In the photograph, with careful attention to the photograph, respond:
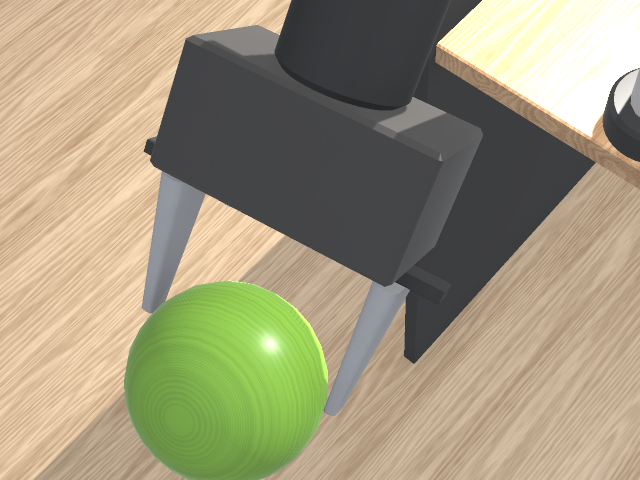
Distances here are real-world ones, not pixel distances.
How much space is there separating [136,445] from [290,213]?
1.258 metres

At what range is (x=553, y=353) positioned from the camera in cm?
157.0

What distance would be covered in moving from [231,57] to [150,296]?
11.0 centimetres

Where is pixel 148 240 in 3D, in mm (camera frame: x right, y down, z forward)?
(-287, 1, 1715)

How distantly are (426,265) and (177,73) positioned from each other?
99.8 centimetres

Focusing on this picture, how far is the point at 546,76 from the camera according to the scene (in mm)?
923

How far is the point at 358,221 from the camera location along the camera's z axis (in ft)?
1.108

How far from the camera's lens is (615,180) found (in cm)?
171.9

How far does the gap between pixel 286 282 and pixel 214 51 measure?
1323 mm

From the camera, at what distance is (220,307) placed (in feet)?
1.236

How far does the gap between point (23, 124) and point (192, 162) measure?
1.587 metres

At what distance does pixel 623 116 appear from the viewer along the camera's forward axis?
0.853 metres

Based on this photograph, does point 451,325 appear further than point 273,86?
Yes

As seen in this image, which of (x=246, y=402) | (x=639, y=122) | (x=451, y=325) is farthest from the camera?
(x=451, y=325)

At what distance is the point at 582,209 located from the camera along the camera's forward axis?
1695 mm

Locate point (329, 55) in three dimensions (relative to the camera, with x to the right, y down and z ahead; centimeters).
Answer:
(0.3, -5.9, 32.8)

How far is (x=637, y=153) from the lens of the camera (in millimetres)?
858

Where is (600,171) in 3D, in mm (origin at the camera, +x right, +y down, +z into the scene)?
(474, -116, 1730)

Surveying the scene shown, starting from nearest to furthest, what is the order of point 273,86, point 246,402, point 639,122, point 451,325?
point 273,86
point 246,402
point 639,122
point 451,325

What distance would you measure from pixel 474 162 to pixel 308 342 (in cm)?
88.0

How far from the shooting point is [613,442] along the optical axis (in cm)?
149.4

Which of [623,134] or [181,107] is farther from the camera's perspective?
[623,134]
